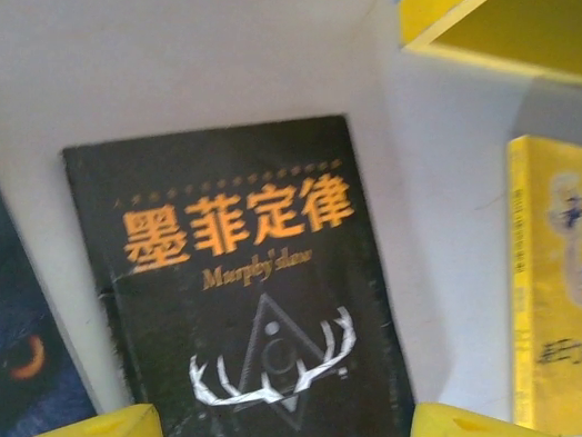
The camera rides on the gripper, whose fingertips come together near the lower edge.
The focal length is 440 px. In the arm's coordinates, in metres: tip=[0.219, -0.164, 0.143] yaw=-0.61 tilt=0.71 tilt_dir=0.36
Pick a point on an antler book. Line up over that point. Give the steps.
Antler book: pixel (257, 319)
Spot straight below the gripper: (176, 369)
Offset right in the image ≈ 0.039 m
Offset up in the image ≈ 0.021 m
Image right, in the arm's axes = (cos(yaw), sin(yaw)) = (cos(-0.61), sin(-0.61)) = (0.820, -0.573)
Image up, in the arm's axes = (-sin(yaw), cos(yaw)) = (0.573, 0.820)
Move = offset right × image right + offset up × image up = 0.039 × (0.820, -0.573) + 0.021 × (0.573, 0.820) = (0.044, -0.005) m
Goal = tip + move = (0.219, -0.164) + (0.044, -0.005) = (0.263, -0.169) m
Length of the move = √(0.044² + (-0.005)²) = 0.044 m
Lined up before moving (within 0.02 m)? 0.044 ≥ 0.02, so no
